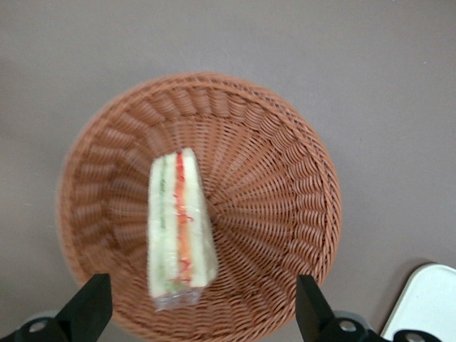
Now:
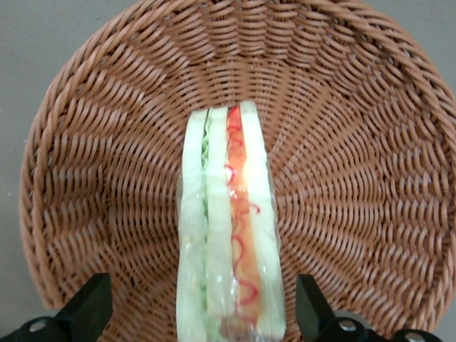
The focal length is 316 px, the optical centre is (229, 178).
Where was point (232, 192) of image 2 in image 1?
[176, 212]
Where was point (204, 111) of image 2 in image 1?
[162, 158]
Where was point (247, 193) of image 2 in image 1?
[185, 211]
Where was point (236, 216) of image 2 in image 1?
[179, 225]
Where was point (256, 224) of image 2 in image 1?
[190, 228]
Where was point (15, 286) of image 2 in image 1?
[63, 284]
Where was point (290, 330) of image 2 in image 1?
[244, 290]
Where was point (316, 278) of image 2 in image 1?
[257, 253]
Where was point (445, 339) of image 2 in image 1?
[357, 283]
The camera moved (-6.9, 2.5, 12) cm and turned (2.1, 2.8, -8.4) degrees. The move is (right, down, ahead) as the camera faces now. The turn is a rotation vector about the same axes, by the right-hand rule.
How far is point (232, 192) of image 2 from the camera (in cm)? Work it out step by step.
Same point in image 1: (176, 212)
Lens distortion: small
With the camera's turn undone = (176, 212) rotated by (-2.1, -2.8, 8.4) degrees = (154, 215)
Disparity in x = 154 - 232 = -78 px
Pixels from centre = 154 - 229 = -75 px
Depth = (focal length * move right - pixels from centre * move ahead) / disparity = (316 * (-6.9) - (-75) * 12) / (-78) = (-2180.4 - (-900)) / (-78) = -1280.4 / (-78) = 16.4 cm
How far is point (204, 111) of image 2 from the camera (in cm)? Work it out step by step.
Same point in image 1: (162, 158)
Lens distortion: small
With the camera's turn undone = (162, 158) rotated by (-2.1, -2.8, 8.4) degrees = (149, 159)
Disparity in x = 149 - 204 = -55 px
Pixels from centre = 149 - 229 = -80 px
Depth = (focal length * move right - pixels from centre * move ahead) / disparity = (316 * (-6.9) - (-80) * 12) / (-55) = (-2180.4 - (-960)) / (-55) = -1220.4 / (-55) = 22.2 cm
